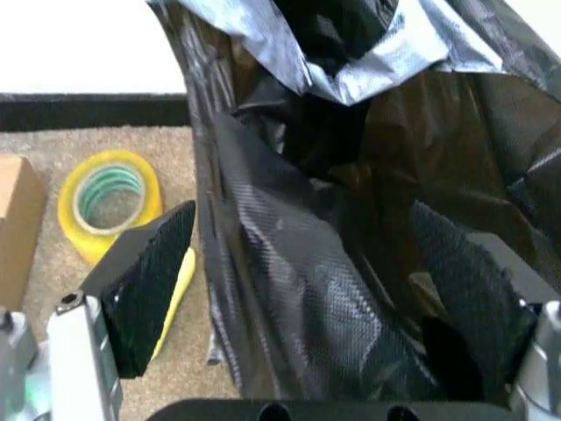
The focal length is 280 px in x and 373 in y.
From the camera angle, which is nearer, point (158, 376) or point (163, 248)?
point (163, 248)

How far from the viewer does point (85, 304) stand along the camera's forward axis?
2.80 inches

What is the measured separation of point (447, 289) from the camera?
4.02 inches

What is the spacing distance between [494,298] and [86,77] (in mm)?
507

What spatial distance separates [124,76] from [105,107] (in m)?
0.055

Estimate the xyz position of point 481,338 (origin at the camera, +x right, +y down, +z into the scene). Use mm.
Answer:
(63, 29, 87)

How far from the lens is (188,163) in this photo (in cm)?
47.6

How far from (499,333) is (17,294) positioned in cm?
45.9

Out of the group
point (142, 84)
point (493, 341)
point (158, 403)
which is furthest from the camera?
point (142, 84)

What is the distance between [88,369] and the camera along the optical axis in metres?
0.061

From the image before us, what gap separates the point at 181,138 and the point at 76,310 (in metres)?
0.454

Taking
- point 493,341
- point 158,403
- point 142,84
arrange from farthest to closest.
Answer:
point 142,84, point 158,403, point 493,341

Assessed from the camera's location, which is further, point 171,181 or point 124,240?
point 171,181

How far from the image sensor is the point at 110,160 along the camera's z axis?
404 millimetres

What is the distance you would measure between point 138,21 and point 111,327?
39.7 centimetres

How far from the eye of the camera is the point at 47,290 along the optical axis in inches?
14.10

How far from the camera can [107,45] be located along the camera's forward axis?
0.390 meters

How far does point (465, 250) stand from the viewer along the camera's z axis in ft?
0.311

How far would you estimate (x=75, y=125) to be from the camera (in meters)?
0.456

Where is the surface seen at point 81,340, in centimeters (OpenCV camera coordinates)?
(-4.5, 2.2, 6.5)

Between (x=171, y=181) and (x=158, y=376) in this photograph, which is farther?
(x=171, y=181)

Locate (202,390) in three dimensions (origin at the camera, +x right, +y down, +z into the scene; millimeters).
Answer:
(-92, 163, 345)

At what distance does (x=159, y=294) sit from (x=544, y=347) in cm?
11.1
